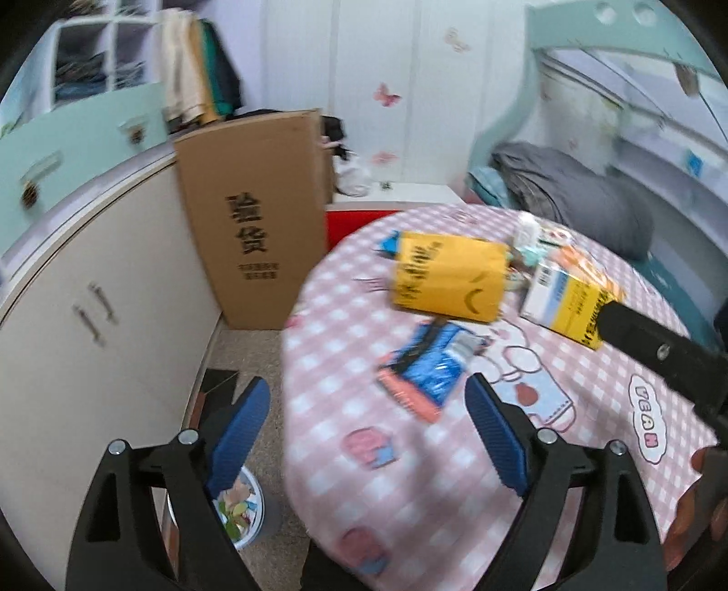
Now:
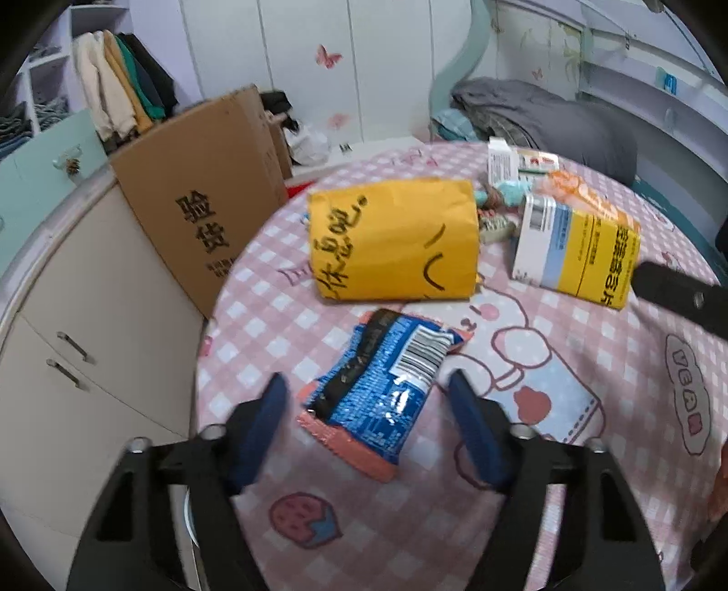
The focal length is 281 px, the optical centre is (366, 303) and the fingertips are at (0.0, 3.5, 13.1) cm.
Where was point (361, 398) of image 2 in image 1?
[423, 365]
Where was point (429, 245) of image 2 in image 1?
[473, 282]
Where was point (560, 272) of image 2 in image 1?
[555, 316]
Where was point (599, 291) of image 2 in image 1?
[581, 334]
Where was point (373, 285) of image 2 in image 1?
[430, 302]
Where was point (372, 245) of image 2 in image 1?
[437, 275]
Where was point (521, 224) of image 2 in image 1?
[532, 280]
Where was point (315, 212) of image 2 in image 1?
[404, 245]
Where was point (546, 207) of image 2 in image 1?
[551, 271]
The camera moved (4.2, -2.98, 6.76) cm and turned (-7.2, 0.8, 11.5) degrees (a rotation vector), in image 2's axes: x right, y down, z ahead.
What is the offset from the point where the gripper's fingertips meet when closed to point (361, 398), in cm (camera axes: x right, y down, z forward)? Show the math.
Same point in image 1: (423, 365)
Lens distortion: small
Without the rotation = (423, 365) rotated by (7.2, -0.8, -11.5) degrees = (426, 317)
Disparity in y = 317 - 398 = -81 px
Pixels from centre = 317 - 303 = 14 px
Depth = (focal length * move down - pixels from centre * move ahead) / disparity = (281 * (-2.98) - 14 * 6.76) / (-81) = (-837.38 - 94.64) / (-81) = -932.02 / (-81) = 11.5 cm
Right of the camera = (x - centre x) * depth / focal length = (361 - 366) * 11.5 / 281 = -0.2 cm
Down from the camera = (y - centre y) * depth / focal length = (398 - 303) * 11.5 / 281 = 3.9 cm
From the fingertips = (right, down, depth) - fingertips = (-0.2, 3.9, 11.5) - (0.0, 3.5, 13.1) = (-0.2, 0.4, -1.6) cm
Between the fingers? yes
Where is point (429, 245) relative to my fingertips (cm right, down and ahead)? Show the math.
Same point in image 1: (473, 282)
Lens distortion: too large to triangulate
Depth ≈ 13.8 cm
Right of the camera ≈ 3.2 cm
Down from the camera ≈ -3.0 cm
From the fingertips = (right, down, depth) - fingertips = (3.2, -3.0, 13.8) - (0.0, 3.5, 13.1) = (3.2, -6.5, 0.7) cm
Between the fingers? no
